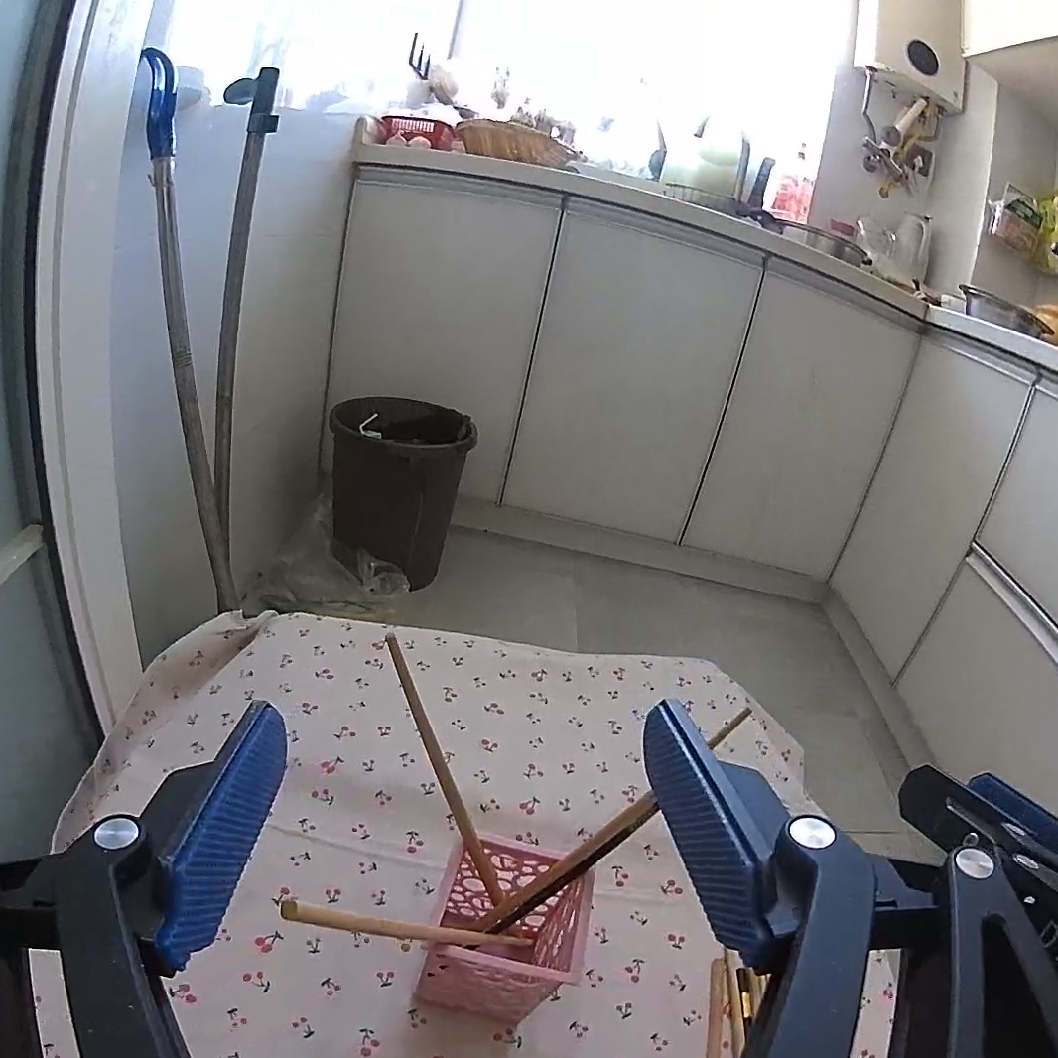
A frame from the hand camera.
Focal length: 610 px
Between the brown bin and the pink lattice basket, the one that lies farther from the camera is the brown bin.
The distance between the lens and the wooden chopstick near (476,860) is 30.2 cm.
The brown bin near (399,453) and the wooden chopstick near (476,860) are 74.5 cm apart.
